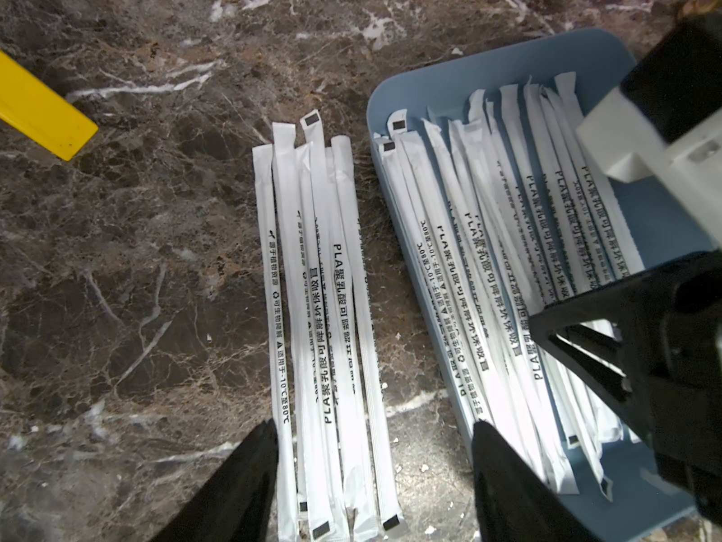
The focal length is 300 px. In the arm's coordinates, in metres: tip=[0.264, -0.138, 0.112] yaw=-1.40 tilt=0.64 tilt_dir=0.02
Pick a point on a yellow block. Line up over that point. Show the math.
Yellow block: pixel (19, 98)
Spot straight below the gripper: (350, 377)
Error right in the image ≈ -0.194 m
Error up in the image ≈ 0.151 m
Image right, in the arm's axes = (cos(yaw), sin(yaw)) = (cos(-1.40), sin(-1.40)) = (0.170, -0.985)
Image up, in the arm's axes = (-sin(yaw), cos(yaw)) = (0.985, 0.170)
Move = error right * image right + error up * image up = -0.194 * (0.170, -0.985) + 0.151 * (0.985, 0.170) = (0.116, 0.217) m
Target = tip + move = (0.264, -0.138) + (0.116, 0.217) = (0.380, 0.079) m
Distance to move = sqrt(0.116^2 + 0.217^2) = 0.246 m
Lined up already (within 0.02 m)? 0.246 >= 0.02, so no
